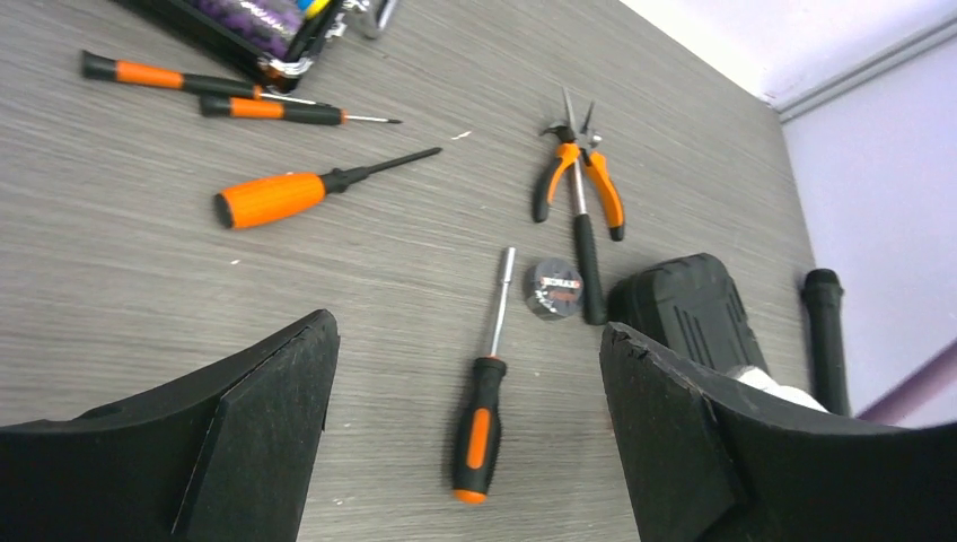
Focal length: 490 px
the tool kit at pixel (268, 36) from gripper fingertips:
26.5 centimeters.
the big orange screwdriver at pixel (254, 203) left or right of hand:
Left.
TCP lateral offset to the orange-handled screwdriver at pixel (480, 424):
Right: 0.5 centimeters.
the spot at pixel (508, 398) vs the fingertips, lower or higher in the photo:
Lower.
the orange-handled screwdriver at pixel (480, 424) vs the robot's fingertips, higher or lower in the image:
Lower.
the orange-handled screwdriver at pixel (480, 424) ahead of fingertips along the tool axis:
5.0 centimeters.
